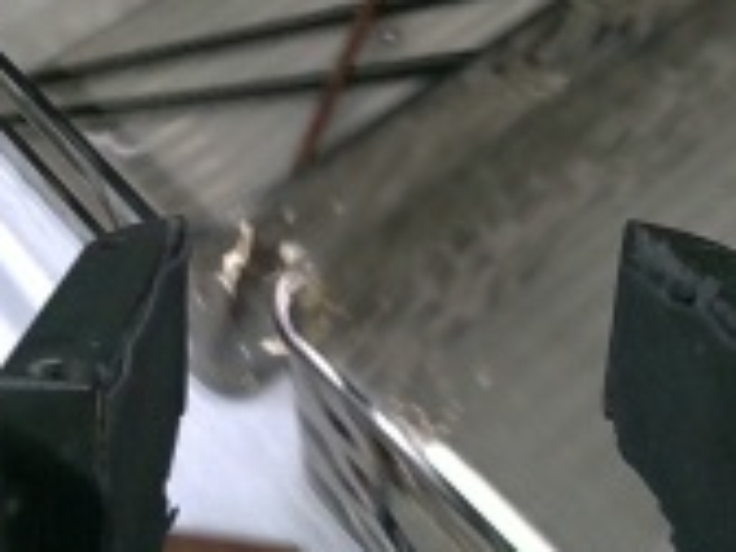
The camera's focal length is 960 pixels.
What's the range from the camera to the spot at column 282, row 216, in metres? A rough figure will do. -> Its depth is about 0.20 metres.
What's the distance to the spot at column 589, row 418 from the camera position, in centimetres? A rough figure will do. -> Somewhere near 25 centimetres.
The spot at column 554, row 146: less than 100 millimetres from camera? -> no
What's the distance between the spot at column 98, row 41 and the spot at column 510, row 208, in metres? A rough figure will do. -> Roughly 0.17 metres in a straight line.
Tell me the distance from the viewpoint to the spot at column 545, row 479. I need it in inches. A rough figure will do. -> The camera is 10 inches from the spot at column 545, row 479.
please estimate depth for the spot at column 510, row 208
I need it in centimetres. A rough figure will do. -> The spot at column 510, row 208 sits about 24 centimetres away.
